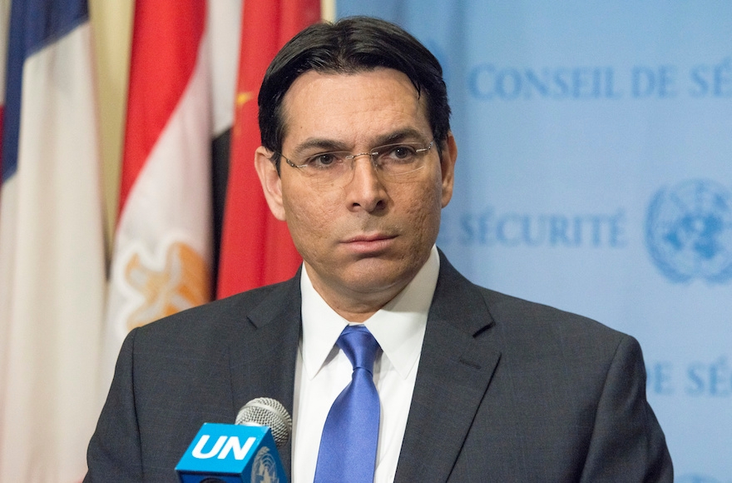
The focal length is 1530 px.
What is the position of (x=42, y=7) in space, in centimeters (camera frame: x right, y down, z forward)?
(-108, -79, 512)

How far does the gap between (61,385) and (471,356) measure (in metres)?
2.17

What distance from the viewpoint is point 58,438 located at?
516cm

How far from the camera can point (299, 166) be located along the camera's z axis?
11.4 feet

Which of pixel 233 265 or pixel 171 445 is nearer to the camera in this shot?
pixel 171 445

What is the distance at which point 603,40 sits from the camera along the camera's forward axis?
525cm

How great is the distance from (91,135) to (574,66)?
1.67m

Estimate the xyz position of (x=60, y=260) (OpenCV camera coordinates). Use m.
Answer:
(-1.03, 0.06, 5.15)

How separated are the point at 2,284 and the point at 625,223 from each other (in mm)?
2130

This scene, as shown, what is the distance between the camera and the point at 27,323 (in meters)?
5.07

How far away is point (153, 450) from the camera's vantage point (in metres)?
3.42

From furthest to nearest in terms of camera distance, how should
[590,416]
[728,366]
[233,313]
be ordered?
1. [728,366]
2. [233,313]
3. [590,416]

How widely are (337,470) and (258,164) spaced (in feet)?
3.56

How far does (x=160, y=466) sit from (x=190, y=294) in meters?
1.81

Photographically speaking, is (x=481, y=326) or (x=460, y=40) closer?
(x=481, y=326)

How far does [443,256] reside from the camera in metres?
3.78

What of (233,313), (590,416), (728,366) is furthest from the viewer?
(728,366)

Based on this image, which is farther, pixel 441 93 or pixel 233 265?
pixel 233 265

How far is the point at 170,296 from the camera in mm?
5102

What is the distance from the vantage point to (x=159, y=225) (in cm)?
512

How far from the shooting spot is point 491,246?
5426 millimetres

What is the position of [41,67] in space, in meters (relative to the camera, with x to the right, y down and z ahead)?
(-1.08, -0.58, 5.07)

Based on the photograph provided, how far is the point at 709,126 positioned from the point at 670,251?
17.2 inches
